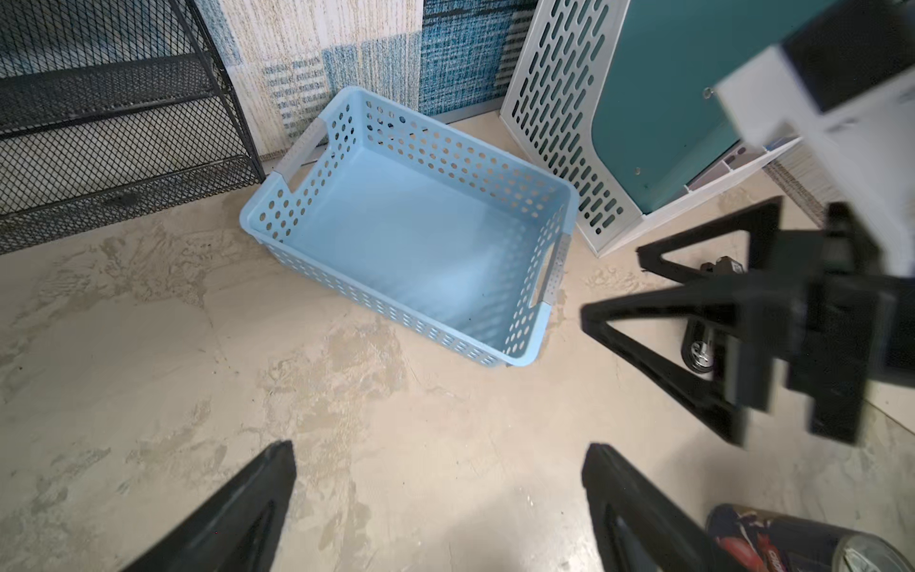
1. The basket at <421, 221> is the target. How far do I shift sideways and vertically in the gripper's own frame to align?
1.1 inches left, 1.5 inches down.
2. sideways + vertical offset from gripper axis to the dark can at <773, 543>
11.5 inches right, 9.2 inches down.
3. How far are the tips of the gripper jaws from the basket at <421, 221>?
About 13.3 inches.
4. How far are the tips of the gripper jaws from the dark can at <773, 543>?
About 15.1 inches.
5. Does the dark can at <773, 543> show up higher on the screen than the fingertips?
No.
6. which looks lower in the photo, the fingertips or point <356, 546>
Point <356, 546>.
